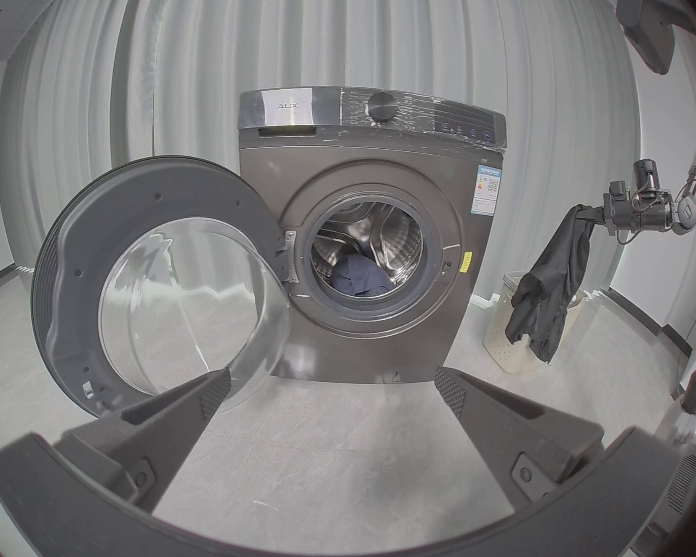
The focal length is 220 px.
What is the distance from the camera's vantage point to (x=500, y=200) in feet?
3.27

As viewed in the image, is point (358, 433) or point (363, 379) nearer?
point (358, 433)

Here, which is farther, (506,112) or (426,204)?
(506,112)

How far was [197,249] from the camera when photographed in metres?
0.27

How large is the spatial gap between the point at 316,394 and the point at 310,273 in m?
0.43

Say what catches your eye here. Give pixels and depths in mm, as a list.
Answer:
- open machine (370, 233): 767 mm

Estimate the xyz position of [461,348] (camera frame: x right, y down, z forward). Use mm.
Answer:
(512, 319, 916)

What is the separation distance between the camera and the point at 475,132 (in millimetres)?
365

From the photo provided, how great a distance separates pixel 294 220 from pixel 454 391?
0.45 metres

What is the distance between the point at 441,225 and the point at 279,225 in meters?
0.37

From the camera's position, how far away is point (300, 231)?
1.565 ft

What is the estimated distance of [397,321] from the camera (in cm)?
59.5

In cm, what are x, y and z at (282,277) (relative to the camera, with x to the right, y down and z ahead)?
(-14.1, -0.1, 46.2)

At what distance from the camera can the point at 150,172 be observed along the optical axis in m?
0.17

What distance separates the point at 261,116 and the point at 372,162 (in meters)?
0.24

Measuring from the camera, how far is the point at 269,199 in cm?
43.2

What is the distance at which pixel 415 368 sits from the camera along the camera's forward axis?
27.21 inches

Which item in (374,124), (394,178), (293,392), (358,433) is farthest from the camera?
(293,392)
